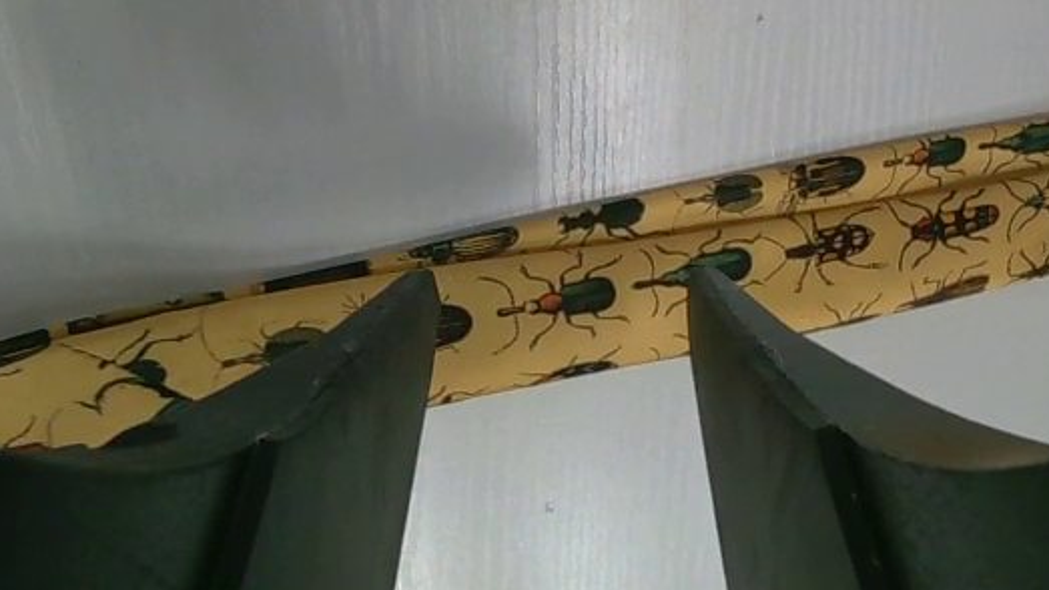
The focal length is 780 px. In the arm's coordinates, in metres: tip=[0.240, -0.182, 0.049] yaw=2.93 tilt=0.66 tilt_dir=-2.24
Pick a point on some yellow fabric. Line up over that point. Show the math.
Yellow fabric: pixel (845, 237)
Going straight down, the gripper lands at: (524, 242)
Gap right in the picture: about 0.081 m
Gap up in the picture: about -0.008 m
Picture right, in the arm's axes = (cos(yaw), sin(yaw)) = (cos(2.93), sin(2.93)) = (-0.978, 0.210)
Picture up, in the arm's axes = (-sin(yaw), cos(yaw)) = (-0.210, -0.978)
Move = gap right * picture right + gap up * picture up = 0.081 * (-0.978, 0.210) + (-0.008) * (-0.210, -0.978) = (-0.078, 0.025) m
Target = tip + move = (0.240, -0.182) + (-0.078, 0.025) = (0.162, -0.157) m
Length of the move = sqrt((-0.078)^2 + 0.025^2) = 0.082 m
Lined up already (within 0.02 m)? 0.082 >= 0.02, so no
